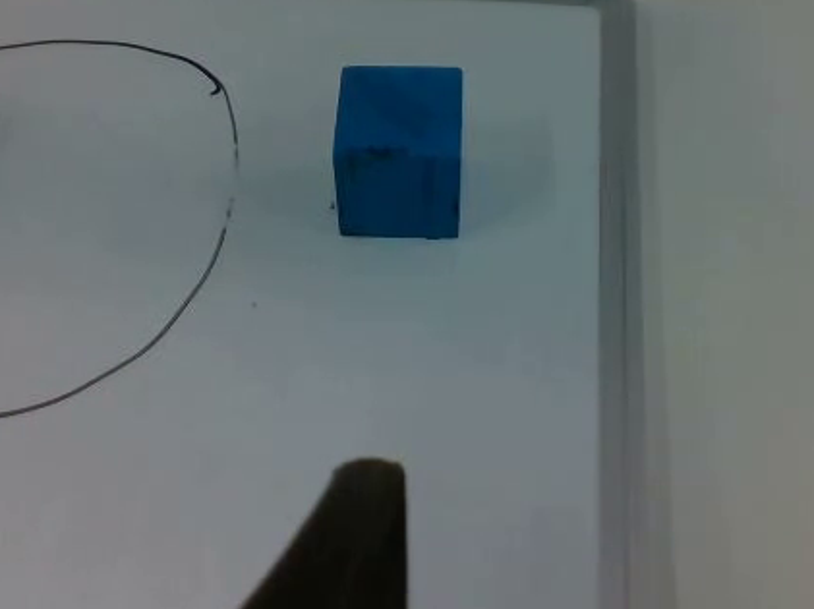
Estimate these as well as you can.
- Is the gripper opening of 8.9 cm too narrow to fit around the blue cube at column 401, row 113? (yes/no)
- no
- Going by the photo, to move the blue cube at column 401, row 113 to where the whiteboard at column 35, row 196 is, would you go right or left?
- left
